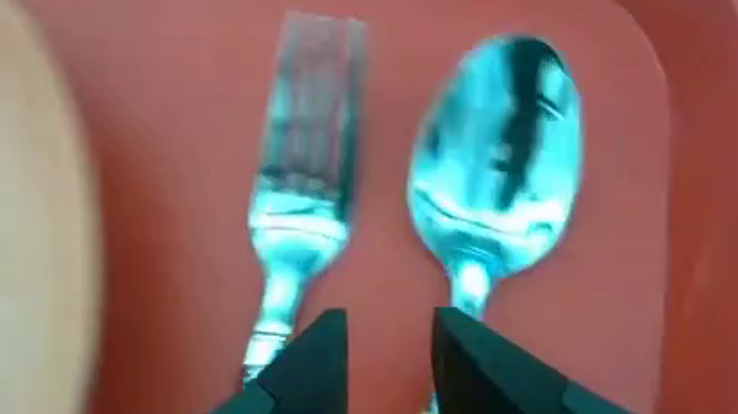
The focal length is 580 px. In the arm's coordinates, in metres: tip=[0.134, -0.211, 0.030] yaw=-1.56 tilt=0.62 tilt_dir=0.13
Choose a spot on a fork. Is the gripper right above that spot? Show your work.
Fork: pixel (302, 175)
Spot straight below the gripper: (386, 340)
Error right in the picture ≈ -0.021 m
Error up in the picture ≈ 0.041 m
Picture right, in the arm's axes = (cos(yaw), sin(yaw)) = (cos(-1.56), sin(-1.56)) = (0.011, -1.000)
Picture up, in the arm's axes = (-sin(yaw), cos(yaw)) = (1.000, 0.011)
Move = error right × picture right + error up × picture up = -0.021 × (0.011, -1.000) + 0.041 × (1.000, 0.011) = (0.041, 0.021) m
Target = tip + move = (0.134, -0.211) + (0.041, 0.021) = (0.175, -0.190) m
Distance to move = √(0.041² + 0.021²) = 0.046 m
Lined up (within 0.02 m)? 0.046 ≥ 0.02, so no
